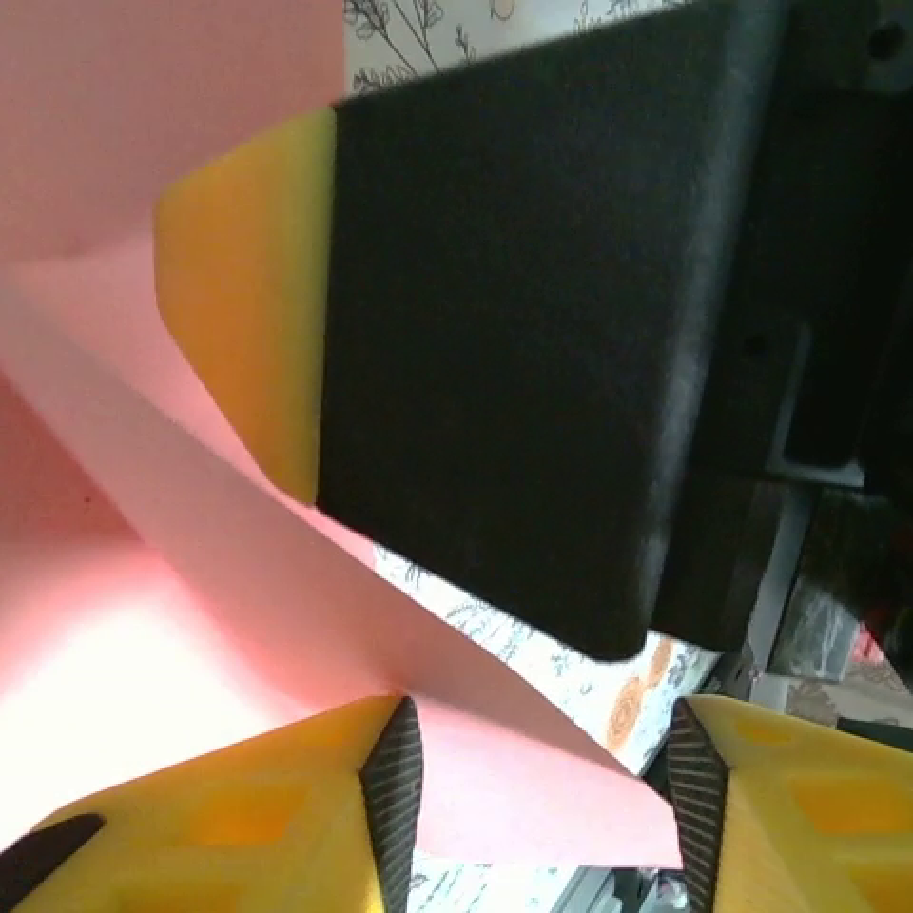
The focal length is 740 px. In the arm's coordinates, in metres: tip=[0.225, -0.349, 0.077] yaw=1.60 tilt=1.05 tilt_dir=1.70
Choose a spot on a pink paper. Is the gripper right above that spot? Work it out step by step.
Pink paper: at (99, 645)
Where the gripper would land: (231, 604)
Error right in the image ≈ -0.020 m
Error up in the image ≈ 0.003 m
Image right, in the arm's axes = (cos(yaw), sin(yaw)) = (cos(1.60), sin(1.60)) = (-0.029, 1.000)
Image up, in the arm's axes = (-sin(yaw), cos(yaw)) = (-1.000, -0.029)
Move = error right × image right + error up × image up = -0.020 × (-0.029, 1.000) + 0.003 × (-1.000, -0.029) = (-0.002, -0.020) m
New position = tip + move = (0.225, -0.349) + (-0.002, -0.020) = (0.223, -0.369) m
Length of the move = √((-0.002)² + (-0.020)²) = 0.02010 m
Lined up (within 0.02 m)? 0.02010 ≥ 0.02, so no
